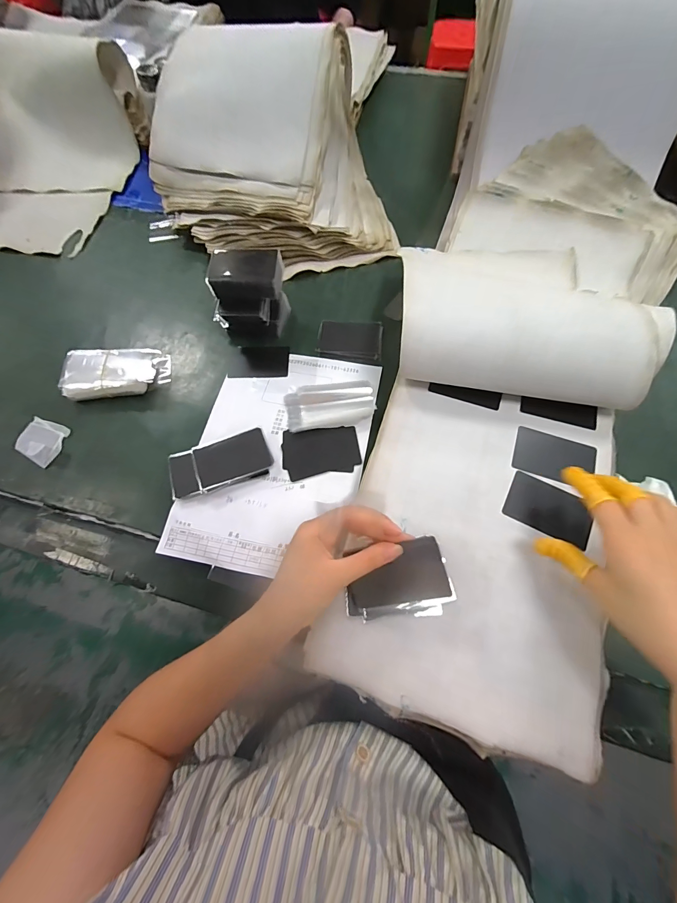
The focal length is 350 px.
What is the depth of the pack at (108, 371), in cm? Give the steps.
Edge pixels: (60, 376), (171, 372)
Actual span ≈ 15.0 cm
Apparent span = √((171 - 60)² + (376 - 372)²) = 111 px
Depth = focal length · actual span / apparent span = 350 · 15.0 / 111 = 47.3 cm
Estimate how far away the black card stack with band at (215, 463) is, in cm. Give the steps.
Edge pixels: (170, 480), (269, 449)
Actual span ≈ 12.6 cm
Apparent span = √((269 - 170)² + (480 - 449)²) = 104 px
Depth = focal length · actual span / apparent span = 350 · 12.6 / 104 = 42.4 cm
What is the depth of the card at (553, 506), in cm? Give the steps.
Edge pixels: (508, 491), (591, 529)
Actual span ≈ 9.4 cm
Apparent span = √((591 - 508)² + (529 - 491)²) = 91 px
Depth = focal length · actual span / apparent span = 350 · 9.4 / 91 = 36.2 cm
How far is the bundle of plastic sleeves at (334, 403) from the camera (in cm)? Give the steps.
Edge pixels: (285, 409), (375, 399)
Actual span ≈ 11.7 cm
Apparent span = √((375 - 285)² + (409 - 399)²) = 91 px
Depth = focal length · actual span / apparent span = 350 · 11.7 / 91 = 45.0 cm
